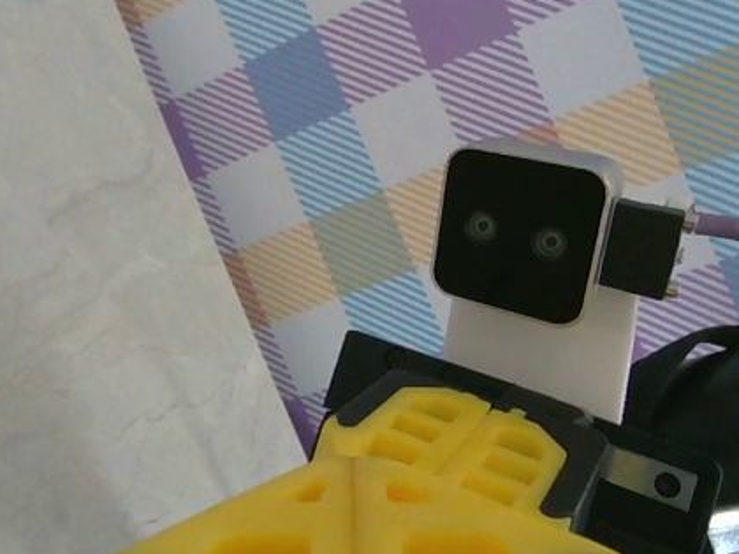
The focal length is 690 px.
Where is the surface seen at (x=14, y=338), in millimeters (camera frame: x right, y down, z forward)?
(-221, 38, 425)

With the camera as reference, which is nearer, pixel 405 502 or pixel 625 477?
pixel 405 502

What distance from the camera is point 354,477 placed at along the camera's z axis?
0.275ft

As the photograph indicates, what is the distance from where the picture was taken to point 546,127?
2.117 feet

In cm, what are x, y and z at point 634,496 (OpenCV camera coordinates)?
(6.4, 5.3, 17.2)

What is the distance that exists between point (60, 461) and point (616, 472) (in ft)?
1.20

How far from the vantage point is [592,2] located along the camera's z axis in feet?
2.00

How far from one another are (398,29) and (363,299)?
0.907ft

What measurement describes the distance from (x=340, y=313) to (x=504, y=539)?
672 mm

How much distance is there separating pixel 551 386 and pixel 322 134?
1.831ft

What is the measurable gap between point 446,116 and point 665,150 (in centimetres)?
20.2

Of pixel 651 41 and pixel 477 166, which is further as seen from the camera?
pixel 651 41

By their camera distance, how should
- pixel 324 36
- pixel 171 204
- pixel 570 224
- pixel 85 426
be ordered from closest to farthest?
pixel 570 224 → pixel 85 426 → pixel 171 204 → pixel 324 36

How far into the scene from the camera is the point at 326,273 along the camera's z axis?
73.5 centimetres

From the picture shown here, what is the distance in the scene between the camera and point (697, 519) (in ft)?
0.55

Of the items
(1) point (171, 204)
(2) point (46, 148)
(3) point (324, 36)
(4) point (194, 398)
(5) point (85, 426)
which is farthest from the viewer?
(3) point (324, 36)

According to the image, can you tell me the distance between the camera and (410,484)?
0.271 feet

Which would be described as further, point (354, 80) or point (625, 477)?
point (354, 80)

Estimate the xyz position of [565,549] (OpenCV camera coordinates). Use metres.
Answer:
(0.019, 0.026, 0.068)

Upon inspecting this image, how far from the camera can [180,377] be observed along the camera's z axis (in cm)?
56.5

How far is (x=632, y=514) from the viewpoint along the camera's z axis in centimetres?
17.3

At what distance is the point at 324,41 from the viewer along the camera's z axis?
2.230 feet

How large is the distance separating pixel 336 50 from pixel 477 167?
0.54 m
